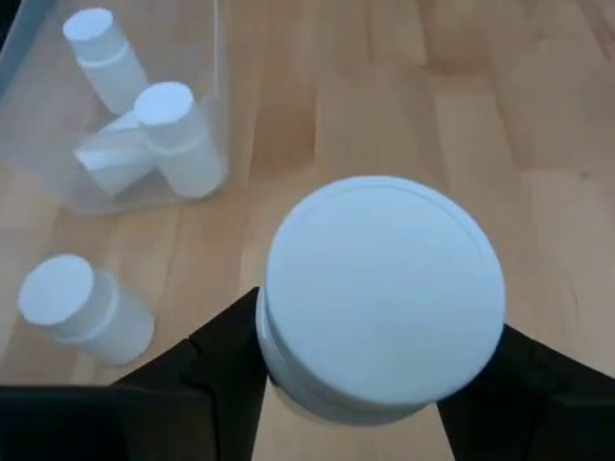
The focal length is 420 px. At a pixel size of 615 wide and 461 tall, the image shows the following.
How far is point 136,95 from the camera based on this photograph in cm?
32.0

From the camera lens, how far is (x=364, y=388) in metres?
0.055

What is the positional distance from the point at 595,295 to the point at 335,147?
0.189m

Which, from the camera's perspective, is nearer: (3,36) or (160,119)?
(160,119)

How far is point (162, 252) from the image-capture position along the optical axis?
273 mm

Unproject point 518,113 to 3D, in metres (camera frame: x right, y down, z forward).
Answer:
(0.159, -0.088, 0.317)

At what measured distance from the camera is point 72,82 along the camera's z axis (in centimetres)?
32.2

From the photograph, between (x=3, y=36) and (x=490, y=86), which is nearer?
(x=490, y=86)

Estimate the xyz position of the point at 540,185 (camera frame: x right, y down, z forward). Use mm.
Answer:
(156, -31, 283)

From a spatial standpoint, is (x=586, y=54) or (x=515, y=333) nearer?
(x=515, y=333)

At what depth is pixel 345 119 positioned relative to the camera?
0.324m

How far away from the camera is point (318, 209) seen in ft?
0.220

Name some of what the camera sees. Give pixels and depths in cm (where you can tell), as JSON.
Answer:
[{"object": "white pill bottle", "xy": [385, 293], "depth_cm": 6.1}, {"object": "basket", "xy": [91, 122]}, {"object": "cap", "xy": [264, 346]}]

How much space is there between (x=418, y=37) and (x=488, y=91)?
0.085 metres

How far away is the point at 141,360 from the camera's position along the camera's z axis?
23.6 cm

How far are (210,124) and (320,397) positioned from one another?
0.218m

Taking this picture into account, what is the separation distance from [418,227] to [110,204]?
0.878ft

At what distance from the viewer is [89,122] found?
13.41 inches
